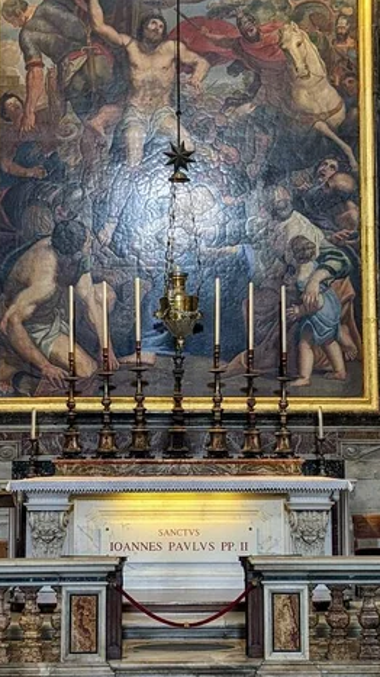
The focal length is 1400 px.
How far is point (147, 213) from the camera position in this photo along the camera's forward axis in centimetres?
1450

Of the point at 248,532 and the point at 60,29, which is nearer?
the point at 248,532

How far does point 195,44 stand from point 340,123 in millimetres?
1754

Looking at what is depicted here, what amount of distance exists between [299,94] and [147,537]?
215 inches

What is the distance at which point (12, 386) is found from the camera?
14.2m

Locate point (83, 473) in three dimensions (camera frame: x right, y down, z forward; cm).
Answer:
(-92, 116, 1202)

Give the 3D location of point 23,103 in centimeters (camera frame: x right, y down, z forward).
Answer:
(-174, -246, 1457)

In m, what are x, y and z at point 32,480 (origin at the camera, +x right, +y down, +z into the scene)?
(-1.29, 1.16, 11.44)

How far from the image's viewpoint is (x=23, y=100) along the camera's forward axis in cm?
1457

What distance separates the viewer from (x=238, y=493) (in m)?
11.7

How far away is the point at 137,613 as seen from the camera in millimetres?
11390

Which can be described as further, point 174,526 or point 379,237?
point 379,237

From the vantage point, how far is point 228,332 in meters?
14.3

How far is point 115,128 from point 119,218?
97 centimetres

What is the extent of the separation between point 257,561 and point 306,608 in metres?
0.47

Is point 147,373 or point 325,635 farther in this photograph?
point 147,373

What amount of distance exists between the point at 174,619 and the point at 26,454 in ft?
11.6

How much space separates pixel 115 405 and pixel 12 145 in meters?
2.93

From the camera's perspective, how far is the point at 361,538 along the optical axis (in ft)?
43.7

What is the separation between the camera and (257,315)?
14.3m

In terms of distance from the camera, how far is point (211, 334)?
1427cm
